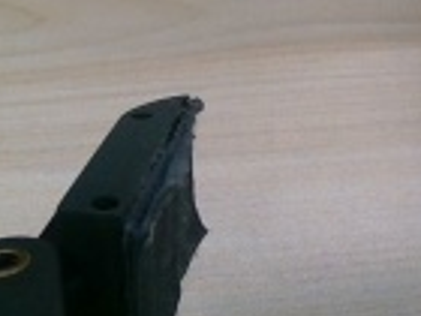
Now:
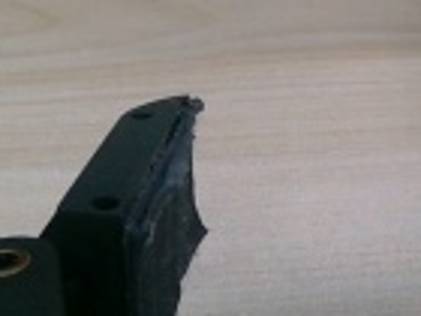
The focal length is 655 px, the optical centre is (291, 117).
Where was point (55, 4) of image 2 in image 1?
[42, 2]
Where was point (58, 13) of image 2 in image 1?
[45, 11]
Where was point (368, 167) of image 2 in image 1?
[358, 163]
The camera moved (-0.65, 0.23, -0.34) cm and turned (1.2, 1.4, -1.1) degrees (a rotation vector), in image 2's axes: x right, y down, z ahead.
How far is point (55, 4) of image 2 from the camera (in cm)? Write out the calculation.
Match in image 1: (42, 2)
Lens distortion: small
Corrected for the turn = (42, 2) rotated by (-1.2, -1.4, 1.1) degrees = (27, 10)
Disparity in x = 27 - 55 = -28 px
Pixels from centre = 27 - 291 = -264 px
Depth = (focal length · move right - pixels from centre · move ahead) / disparity = (655 · (-0.65) - (-264) · (-0.34)) / (-28) = (-425.75 - 89.76) / (-28) = -515.51 / (-28) = 18.4 cm
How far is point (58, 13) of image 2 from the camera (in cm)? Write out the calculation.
Match in image 1: (45, 11)
Lens distortion: small
Corrected for the turn = (45, 11) rotated by (-1.2, -1.4, 1.1) degrees = (29, 19)
Disparity in x = 29 - 58 = -29 px
Pixels from centre = 29 - 291 = -262 px
Depth = (focal length · move right - pixels from centre · move ahead) / disparity = (655 · (-0.65) - (-262) · (-0.34)) / (-29) = (-425.75 - 89.08) / (-29) = -514.83 / (-29) = 17.8 cm
